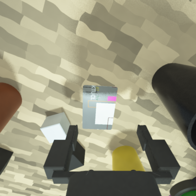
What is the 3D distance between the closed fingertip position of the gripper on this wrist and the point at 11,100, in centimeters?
13.8

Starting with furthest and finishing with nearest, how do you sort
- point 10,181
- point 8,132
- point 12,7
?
1. point 10,181
2. point 8,132
3. point 12,7

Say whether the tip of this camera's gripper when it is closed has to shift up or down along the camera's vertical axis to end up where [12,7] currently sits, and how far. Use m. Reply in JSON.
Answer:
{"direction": "up", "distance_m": 0.146}

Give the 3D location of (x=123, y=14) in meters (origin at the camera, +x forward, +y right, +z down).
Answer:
(0.155, 0.031, -0.101)

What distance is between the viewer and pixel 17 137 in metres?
0.243

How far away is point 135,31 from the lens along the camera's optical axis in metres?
0.164

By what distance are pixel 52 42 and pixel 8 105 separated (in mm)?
101

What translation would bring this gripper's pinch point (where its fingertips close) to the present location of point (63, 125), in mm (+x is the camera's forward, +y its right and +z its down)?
(37, -66, 3)

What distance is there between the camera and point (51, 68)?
0.184 meters

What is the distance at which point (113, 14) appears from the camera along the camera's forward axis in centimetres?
15.5

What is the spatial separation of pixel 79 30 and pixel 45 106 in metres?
0.128

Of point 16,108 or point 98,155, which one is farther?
point 98,155

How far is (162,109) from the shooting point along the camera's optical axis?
219 millimetres

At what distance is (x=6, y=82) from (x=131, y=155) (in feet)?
0.792

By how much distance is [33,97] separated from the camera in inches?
8.07

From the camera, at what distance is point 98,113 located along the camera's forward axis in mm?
220

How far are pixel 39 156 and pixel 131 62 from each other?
0.258 metres

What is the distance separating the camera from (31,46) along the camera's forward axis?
0.170 metres

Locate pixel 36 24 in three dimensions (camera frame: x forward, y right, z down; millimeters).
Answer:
(158, -76, -92)

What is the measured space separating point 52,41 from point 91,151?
0.213m

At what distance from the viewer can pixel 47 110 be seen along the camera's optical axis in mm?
216

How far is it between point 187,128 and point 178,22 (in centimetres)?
13.4

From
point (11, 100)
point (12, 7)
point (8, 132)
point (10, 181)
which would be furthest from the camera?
point (10, 181)

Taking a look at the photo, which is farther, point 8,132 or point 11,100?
point 8,132

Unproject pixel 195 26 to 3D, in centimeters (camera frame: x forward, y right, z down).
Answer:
(16.2, 12.3, -9.1)
